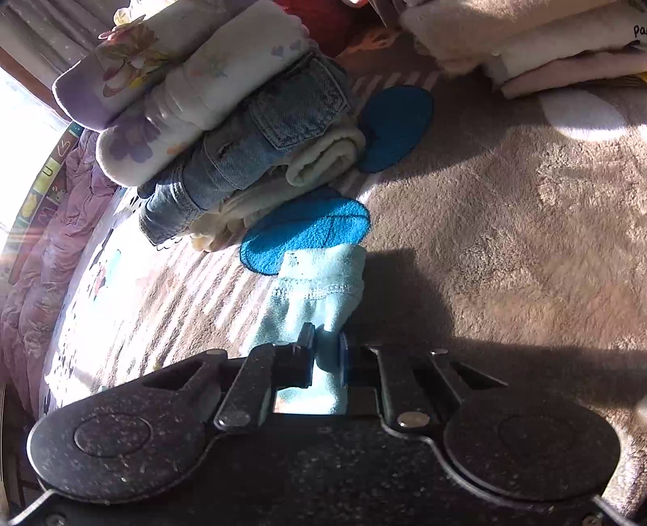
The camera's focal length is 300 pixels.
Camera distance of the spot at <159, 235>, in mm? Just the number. 242
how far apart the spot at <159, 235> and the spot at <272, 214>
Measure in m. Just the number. 0.106
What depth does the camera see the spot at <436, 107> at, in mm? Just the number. 205
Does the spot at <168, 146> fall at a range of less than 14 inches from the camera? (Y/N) Y
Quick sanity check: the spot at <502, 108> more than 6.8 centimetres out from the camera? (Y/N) Y
